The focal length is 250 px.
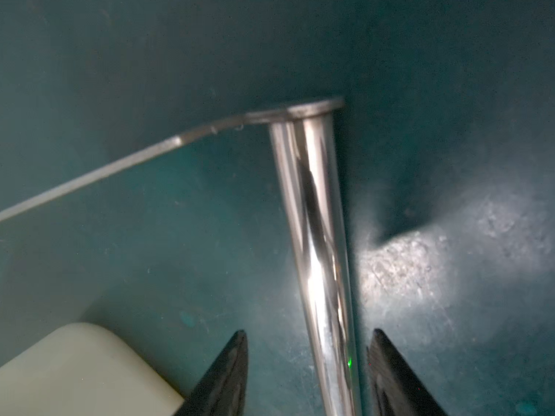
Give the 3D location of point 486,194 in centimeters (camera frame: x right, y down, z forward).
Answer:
(7.8, -0.5, 8.5)

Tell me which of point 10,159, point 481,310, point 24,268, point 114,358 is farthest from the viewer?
point 24,268

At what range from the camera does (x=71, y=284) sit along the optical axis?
238 mm

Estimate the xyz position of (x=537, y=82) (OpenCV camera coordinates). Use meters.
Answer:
(0.080, -0.036, 0.068)

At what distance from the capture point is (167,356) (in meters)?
0.230

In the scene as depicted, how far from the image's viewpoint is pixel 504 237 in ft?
0.289

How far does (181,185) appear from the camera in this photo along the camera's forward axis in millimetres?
141

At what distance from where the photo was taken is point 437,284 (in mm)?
106

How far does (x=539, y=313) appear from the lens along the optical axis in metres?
0.094

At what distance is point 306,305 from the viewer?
0.399 feet

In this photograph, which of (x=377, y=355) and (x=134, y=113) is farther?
(x=134, y=113)

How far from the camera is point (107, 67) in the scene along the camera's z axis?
128mm

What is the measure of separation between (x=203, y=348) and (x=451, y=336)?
0.570 feet

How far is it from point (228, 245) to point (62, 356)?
0.593ft

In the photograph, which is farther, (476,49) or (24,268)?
(24,268)

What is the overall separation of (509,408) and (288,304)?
0.126 m

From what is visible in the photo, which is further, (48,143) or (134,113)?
(48,143)

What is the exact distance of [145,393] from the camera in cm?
22.7

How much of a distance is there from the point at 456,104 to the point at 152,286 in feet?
0.687

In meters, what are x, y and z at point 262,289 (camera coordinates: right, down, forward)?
(-0.008, 0.045, 0.149)

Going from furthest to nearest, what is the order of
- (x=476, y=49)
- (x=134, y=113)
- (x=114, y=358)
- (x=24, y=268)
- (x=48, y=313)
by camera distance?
(x=48, y=313) → (x=24, y=268) → (x=114, y=358) → (x=134, y=113) → (x=476, y=49)

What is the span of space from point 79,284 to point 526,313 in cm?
30.9

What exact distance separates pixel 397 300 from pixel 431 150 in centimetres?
7.0
